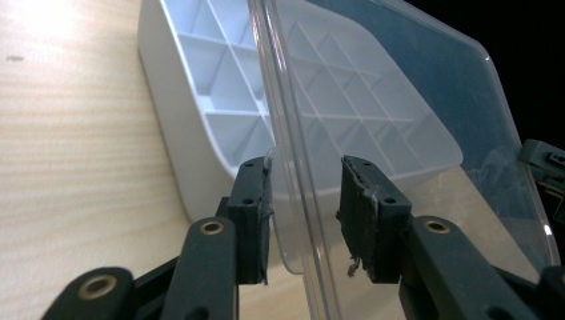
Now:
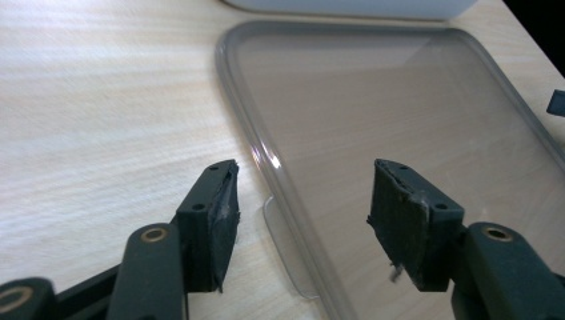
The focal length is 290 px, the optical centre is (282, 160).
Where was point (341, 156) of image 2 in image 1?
out of view
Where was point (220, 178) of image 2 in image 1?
on the gripper
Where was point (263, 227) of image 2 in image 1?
out of view
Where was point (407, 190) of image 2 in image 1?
on the gripper
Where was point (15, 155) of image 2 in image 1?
out of view
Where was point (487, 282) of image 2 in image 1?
on the gripper
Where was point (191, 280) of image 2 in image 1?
on the gripper
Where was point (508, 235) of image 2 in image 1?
on the gripper
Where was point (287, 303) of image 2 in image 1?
out of view
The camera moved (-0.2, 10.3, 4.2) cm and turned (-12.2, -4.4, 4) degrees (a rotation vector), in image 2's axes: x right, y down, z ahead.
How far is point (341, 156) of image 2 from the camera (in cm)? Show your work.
In image 1: out of view, so can't triangulate
Depth by eye ~ 16.0 cm
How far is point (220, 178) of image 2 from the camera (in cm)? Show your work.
In image 1: it moves with the camera, so can't triangulate
Depth by eye ~ 8.5 cm
